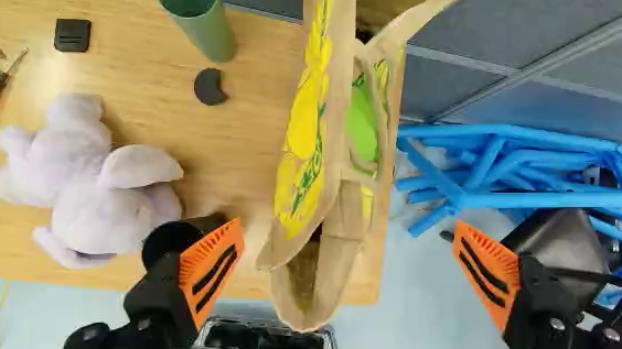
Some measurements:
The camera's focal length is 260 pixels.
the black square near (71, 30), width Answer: 6.4 cm
